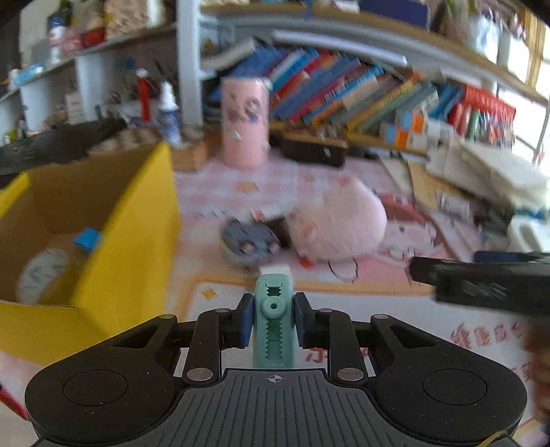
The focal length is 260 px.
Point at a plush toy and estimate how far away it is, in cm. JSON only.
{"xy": [344, 227], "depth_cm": 25.2}
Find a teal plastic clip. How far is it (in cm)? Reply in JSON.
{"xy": [274, 323], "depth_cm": 12.0}
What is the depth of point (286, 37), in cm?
42.1
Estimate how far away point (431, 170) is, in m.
0.47
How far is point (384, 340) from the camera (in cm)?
7.5
